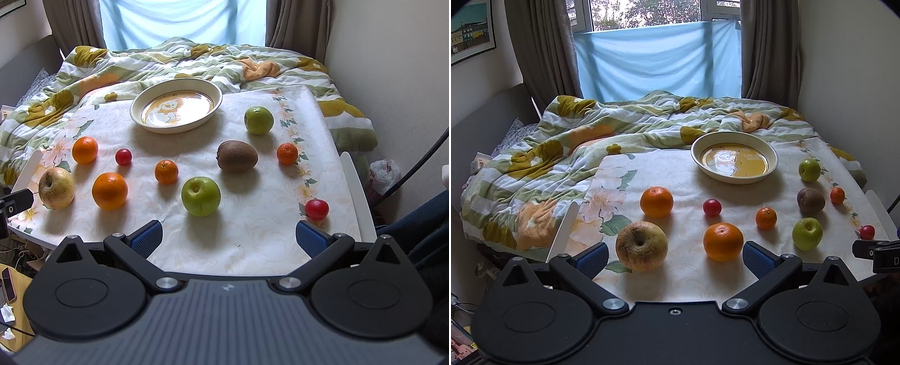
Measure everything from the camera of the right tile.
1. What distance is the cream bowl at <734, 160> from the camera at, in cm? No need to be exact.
It's roughly 47 cm from the lens.
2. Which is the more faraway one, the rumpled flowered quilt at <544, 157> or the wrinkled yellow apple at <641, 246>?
The rumpled flowered quilt lies farther out.
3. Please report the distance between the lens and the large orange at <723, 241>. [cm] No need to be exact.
Approximately 27 cm.
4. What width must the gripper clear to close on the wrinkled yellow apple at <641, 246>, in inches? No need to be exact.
Close to 3 in.
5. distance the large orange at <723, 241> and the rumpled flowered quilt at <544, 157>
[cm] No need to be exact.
roughly 99 cm
